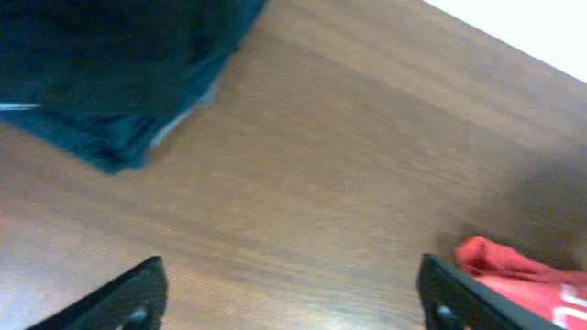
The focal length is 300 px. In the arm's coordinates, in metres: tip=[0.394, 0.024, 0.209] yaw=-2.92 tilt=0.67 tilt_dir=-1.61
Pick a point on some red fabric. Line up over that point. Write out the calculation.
Red fabric: at (545, 289)
Spot straight below the gripper: (249, 237)
Gap right in the image ~ 0.340 m
Gap up in the image ~ -0.057 m
Image right, in the arm's axes = (cos(yaw), sin(yaw)) = (cos(-2.92), sin(-2.92)) = (-0.976, -0.220)
Image up, in the arm's axes = (-sin(yaw), cos(yaw)) = (0.220, -0.976)
Move = gap right * image right + gap up * image up = 0.340 * (-0.976, -0.220) + (-0.057) * (0.220, -0.976) = (-0.344, -0.019) m
Target = tip + move = (0.394, 0.024) + (-0.344, -0.019) = (0.050, 0.005) m
Distance to move = sqrt((-0.344)**2 + (-0.019)**2) = 0.345 m
Lined up before moving (within 0.02 m)? 0.345 >= 0.02, so no
